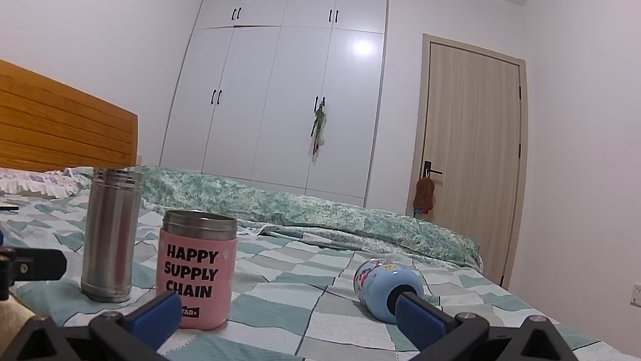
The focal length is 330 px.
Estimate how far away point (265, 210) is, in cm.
123.4
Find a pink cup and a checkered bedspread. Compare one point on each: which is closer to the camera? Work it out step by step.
Pink cup: at (197, 243), depth ≈ 29.4 cm
Checkered bedspread: at (297, 323), depth ≈ 37.1 cm
Depths: 29.4 < 37.1
Closer to the camera: pink cup
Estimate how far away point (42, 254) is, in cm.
14.8
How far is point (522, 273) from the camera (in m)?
1.92
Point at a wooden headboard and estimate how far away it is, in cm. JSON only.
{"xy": [25, 119], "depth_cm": 120.8}
